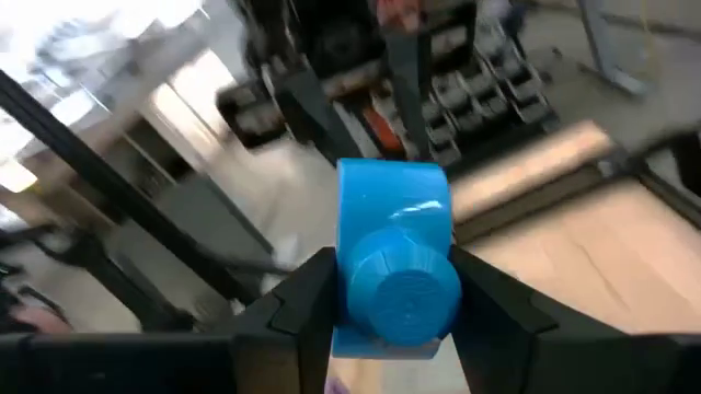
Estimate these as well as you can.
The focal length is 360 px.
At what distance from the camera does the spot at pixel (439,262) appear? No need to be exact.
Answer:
3in.
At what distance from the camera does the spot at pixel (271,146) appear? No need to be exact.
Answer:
11in.
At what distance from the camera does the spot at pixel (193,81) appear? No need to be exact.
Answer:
172in.
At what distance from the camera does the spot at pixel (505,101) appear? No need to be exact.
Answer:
79in.
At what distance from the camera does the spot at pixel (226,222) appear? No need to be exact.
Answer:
47in.
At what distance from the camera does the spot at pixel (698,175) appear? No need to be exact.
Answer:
20in.
